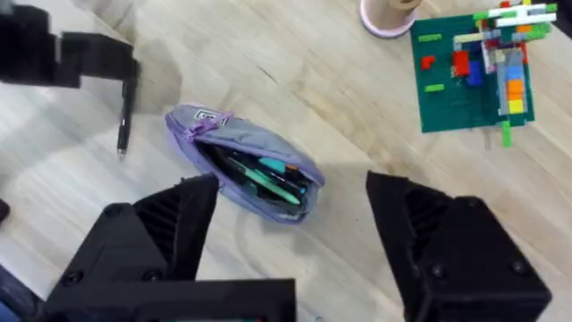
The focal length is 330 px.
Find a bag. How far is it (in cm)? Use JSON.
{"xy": [266, 165], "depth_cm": 43.4}
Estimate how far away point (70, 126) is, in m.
0.469
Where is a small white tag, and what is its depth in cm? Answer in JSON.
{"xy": [203, 114], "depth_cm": 41.1}
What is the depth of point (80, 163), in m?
0.468
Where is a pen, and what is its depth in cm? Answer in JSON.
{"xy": [126, 128], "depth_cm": 46.3}
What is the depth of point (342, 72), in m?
0.468
